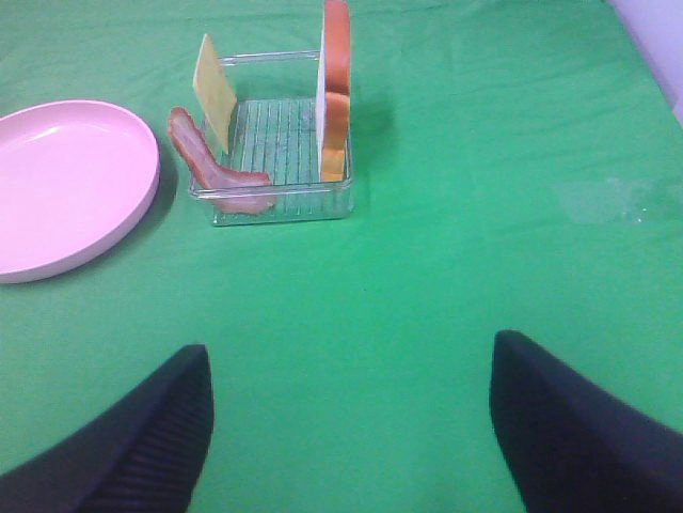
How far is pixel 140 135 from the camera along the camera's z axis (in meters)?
0.510

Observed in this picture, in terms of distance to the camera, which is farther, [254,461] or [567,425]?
[254,461]

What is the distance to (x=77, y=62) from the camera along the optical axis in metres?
0.631

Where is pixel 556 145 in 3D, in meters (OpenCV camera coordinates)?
(0.202, -0.086, 0.505)

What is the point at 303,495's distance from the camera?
1.071 ft

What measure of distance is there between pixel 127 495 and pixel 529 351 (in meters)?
0.075

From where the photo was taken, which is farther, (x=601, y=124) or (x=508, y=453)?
(x=601, y=124)

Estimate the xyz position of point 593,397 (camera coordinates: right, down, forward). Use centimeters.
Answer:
(4.1, 2.6, 8.8)

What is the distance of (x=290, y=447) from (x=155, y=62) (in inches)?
18.69

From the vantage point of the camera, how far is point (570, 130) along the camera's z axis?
51.7cm

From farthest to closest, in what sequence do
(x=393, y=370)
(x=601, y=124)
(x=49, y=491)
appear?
(x=601, y=124)
(x=393, y=370)
(x=49, y=491)

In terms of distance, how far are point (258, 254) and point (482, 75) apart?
0.321 m

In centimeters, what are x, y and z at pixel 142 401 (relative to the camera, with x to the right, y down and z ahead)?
(-3.4, 2.8, 9.1)

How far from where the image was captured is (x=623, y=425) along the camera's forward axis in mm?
79

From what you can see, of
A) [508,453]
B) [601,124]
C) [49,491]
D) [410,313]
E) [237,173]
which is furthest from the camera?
[601,124]

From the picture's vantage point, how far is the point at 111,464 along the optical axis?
0.240ft

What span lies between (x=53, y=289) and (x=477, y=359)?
1.094 ft

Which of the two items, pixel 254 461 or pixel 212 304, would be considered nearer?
pixel 254 461

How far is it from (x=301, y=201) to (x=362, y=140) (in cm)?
11.2

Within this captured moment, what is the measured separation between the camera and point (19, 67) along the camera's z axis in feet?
2.063

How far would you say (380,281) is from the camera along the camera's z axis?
0.420 meters

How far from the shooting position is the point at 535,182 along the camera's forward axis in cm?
47.8

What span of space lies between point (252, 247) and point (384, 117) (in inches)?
7.93
